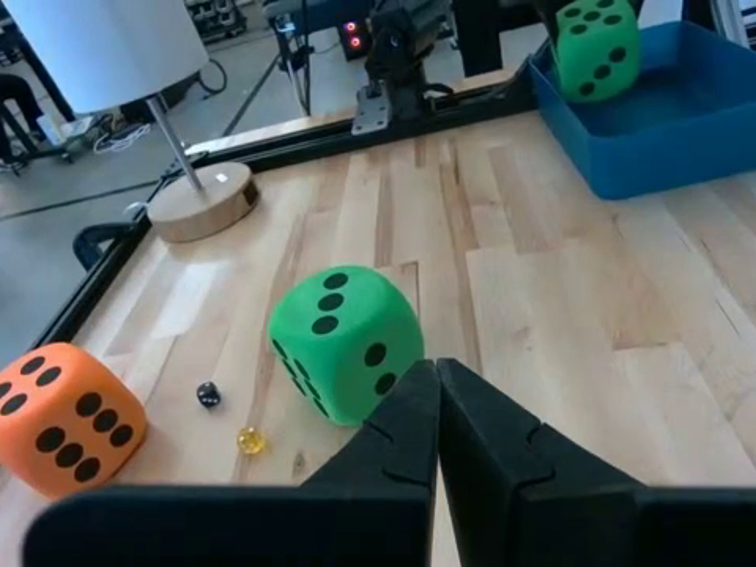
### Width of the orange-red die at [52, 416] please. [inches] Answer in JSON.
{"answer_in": 4.1}

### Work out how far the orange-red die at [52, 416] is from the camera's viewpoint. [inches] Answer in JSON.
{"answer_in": 12.7}

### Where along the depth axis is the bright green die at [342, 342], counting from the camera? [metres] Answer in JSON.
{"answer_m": 0.302}

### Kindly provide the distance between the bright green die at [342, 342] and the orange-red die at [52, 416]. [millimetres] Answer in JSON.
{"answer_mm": 195}

